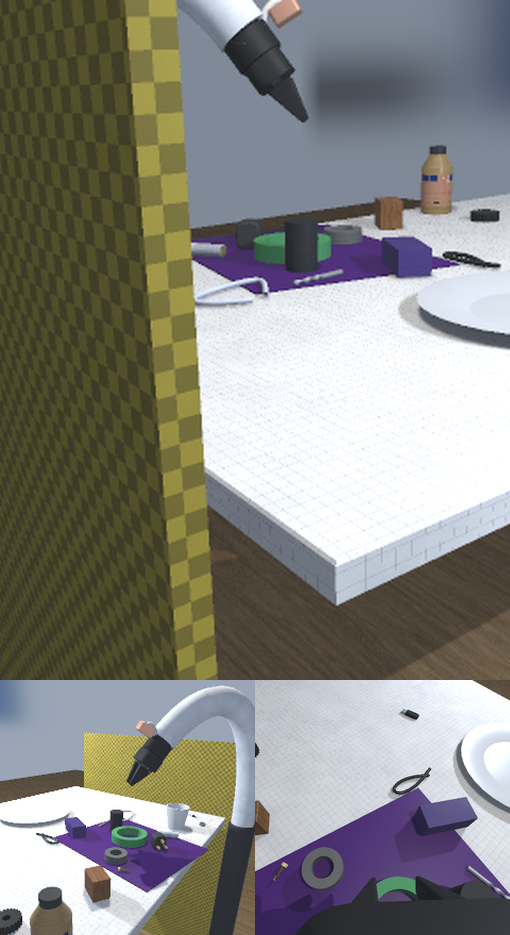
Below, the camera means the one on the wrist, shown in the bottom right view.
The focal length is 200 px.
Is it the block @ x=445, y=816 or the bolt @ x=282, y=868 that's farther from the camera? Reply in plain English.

Of the block @ x=445, y=816 and the bolt @ x=282, y=868, the camera is farther from the block.

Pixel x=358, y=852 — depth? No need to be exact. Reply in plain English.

Looking through the camera, pixel x=358, y=852 is about 0.32 m away.

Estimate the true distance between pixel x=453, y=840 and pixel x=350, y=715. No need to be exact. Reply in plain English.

The direct distance between pixel x=453, y=840 and pixel x=350, y=715 works out to 0.37 m.

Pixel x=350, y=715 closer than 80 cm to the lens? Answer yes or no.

yes

